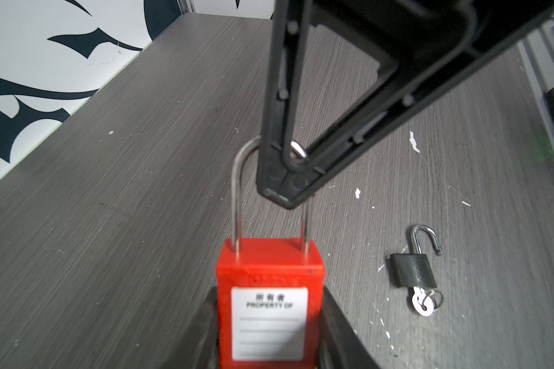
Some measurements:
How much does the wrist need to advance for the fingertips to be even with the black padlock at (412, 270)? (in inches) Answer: Around 3.0 inches
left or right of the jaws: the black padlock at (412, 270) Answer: Right
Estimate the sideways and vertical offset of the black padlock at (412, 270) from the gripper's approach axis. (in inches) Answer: 5.4 inches right and 2.8 inches down
